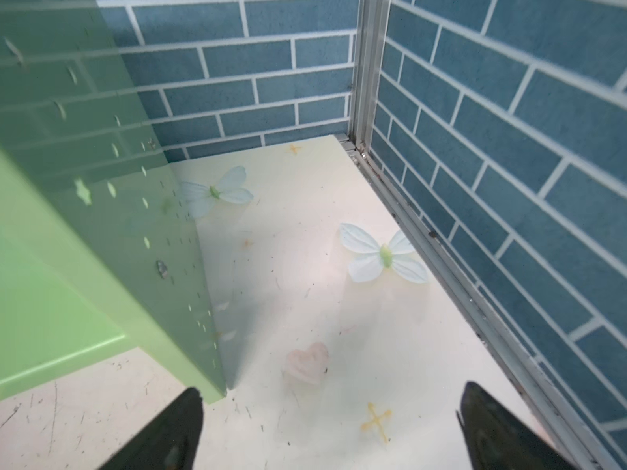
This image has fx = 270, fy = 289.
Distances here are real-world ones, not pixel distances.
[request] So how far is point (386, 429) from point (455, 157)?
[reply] 27.8 centimetres
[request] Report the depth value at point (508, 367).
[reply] 23.6 centimetres
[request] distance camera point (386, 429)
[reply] 19.3 centimetres
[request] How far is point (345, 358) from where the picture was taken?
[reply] 22.7 centimetres
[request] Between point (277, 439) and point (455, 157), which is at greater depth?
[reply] point (455, 157)
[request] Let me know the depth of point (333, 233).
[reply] 32.5 centimetres
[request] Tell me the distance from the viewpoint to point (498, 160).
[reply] 25.9 centimetres
